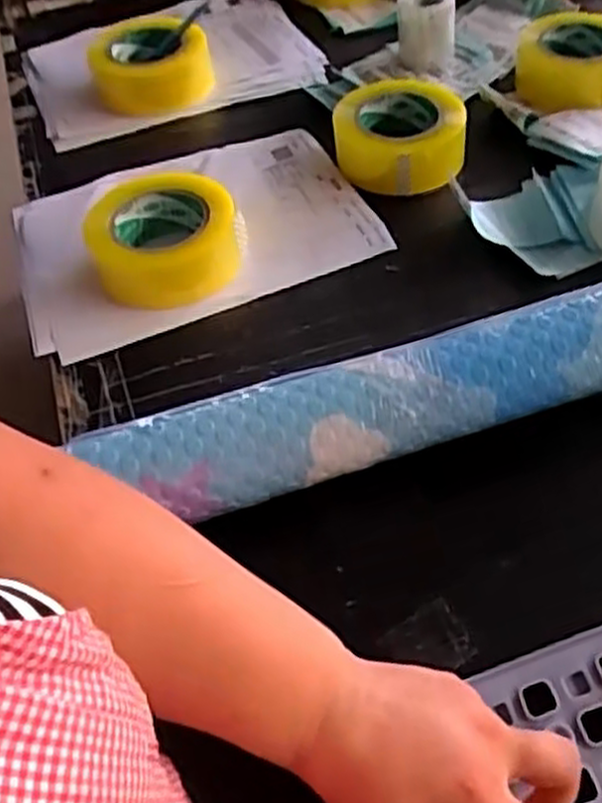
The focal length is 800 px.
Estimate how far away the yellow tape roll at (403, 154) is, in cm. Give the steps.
Endpoints: (333, 133), (466, 133)
Physical size ≈ 13.2 cm
Size in the image = 466 - 333 = 133 px
Depth = focal length * physical size / size in the image = 800 * 13.2 / 133 = 79.4 cm
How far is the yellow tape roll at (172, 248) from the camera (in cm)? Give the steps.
Endpoints: (82, 238), (241, 238)
Physical size ≈ 13.7 cm
Size in the image = 241 - 82 = 159 px
Depth = focal length * physical size / size in the image = 800 * 13.7 / 159 = 68.9 cm
